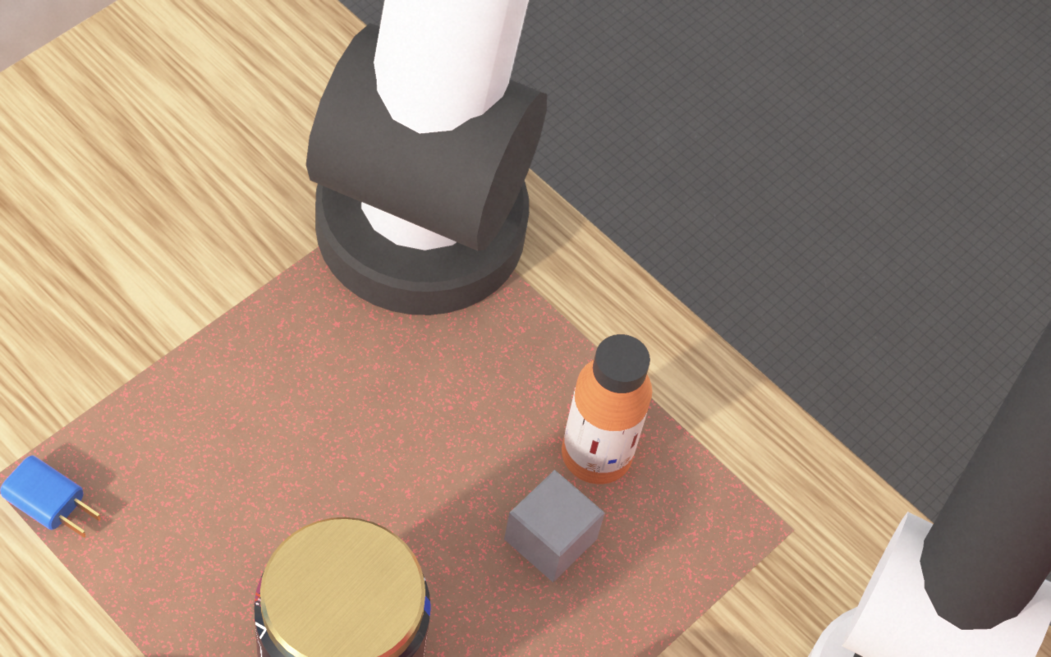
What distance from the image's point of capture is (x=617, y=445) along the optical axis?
3.494 feet

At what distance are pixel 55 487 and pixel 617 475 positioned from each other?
0.320 m

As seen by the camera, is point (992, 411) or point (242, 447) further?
point (992, 411)

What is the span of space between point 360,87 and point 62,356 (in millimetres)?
243

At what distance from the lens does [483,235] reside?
42.93 inches

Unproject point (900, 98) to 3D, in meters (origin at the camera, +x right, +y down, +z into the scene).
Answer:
(0.463, -0.285, 2.330)

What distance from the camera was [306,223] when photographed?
3.878 feet

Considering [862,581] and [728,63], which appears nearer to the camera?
[862,581]

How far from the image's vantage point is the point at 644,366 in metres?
1.021

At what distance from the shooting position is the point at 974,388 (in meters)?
2.119

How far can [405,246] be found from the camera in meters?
1.137

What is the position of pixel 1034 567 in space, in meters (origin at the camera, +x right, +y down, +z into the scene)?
(0.235, 0.111, 0.872)

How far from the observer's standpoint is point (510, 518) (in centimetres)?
105.4

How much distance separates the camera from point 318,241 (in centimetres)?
116.2

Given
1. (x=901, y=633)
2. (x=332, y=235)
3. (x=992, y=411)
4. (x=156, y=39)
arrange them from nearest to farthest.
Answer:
(x=901, y=633) → (x=332, y=235) → (x=156, y=39) → (x=992, y=411)

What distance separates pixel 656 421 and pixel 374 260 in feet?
0.639

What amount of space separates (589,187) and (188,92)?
1031 millimetres
